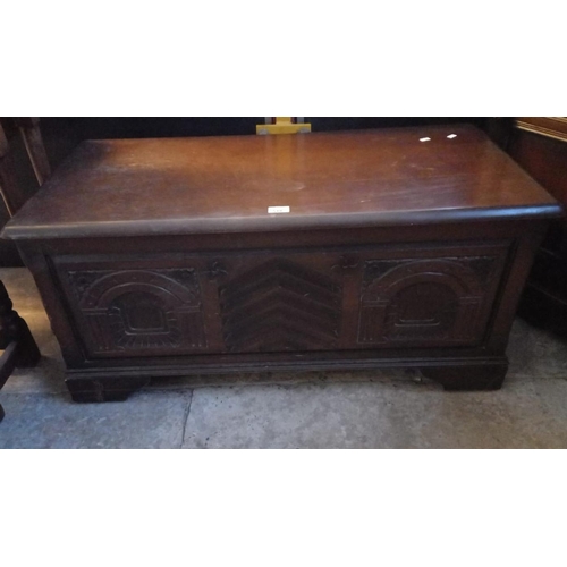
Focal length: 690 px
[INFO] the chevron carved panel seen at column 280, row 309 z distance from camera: 132 cm.
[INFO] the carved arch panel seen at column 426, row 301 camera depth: 133 cm.
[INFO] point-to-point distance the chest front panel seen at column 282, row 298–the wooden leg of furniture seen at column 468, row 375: 43 cm.
